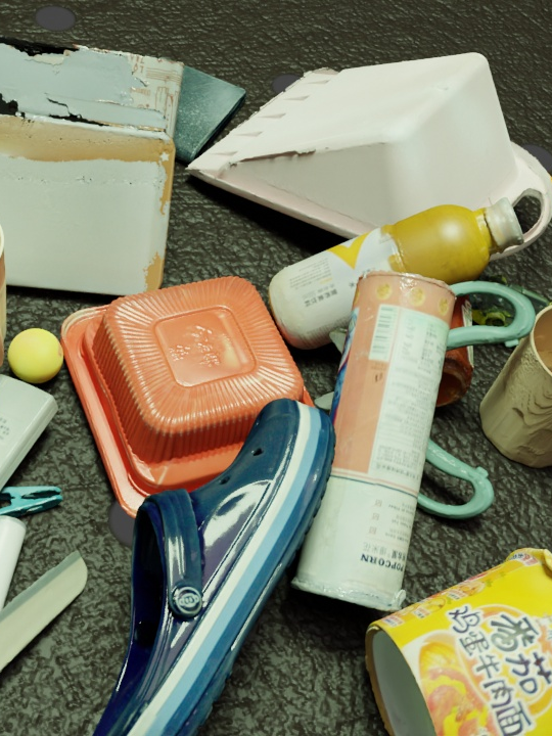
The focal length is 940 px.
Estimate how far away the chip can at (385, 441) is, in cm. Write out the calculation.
Opposite edges: (415, 274), (346, 601)
Physical span parallel to the image plane ≈ 22.1 cm
Span in the image = √((415 - 346)² + (601 - 274)²) = 334 px
Depth = focal length · physical span / span in the image = 940 · 22.1 / 334 = 62.2 cm
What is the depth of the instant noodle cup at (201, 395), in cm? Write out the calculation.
Opposite edges: (86, 419), (286, 346)
Physical span parallel to the image plane ≈ 15.4 cm
Span in the image = √((286 - 86)² + (419 - 346)²) = 213 px
Depth = focal length · physical span / span in the image = 940 · 15.4 / 213 = 68.0 cm
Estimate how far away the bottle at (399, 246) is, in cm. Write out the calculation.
Opposite edges: (273, 318), (516, 215)
Physical span parallel to the image plane ≈ 19.9 cm
Span in the image = √((516 - 273)² + (318 - 215)²) = 264 px
Depth = focal length · physical span / span in the image = 940 · 19.9 / 264 = 70.9 cm
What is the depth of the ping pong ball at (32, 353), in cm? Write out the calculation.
Opposite edges: (35, 328), (35, 384)
Physical span parallel to the image plane ≈ 4.2 cm
Span in the image = 384 - 328 = 56 px
Depth = focal length · physical span / span in the image = 940 · 4.2 / 56 = 70.5 cm
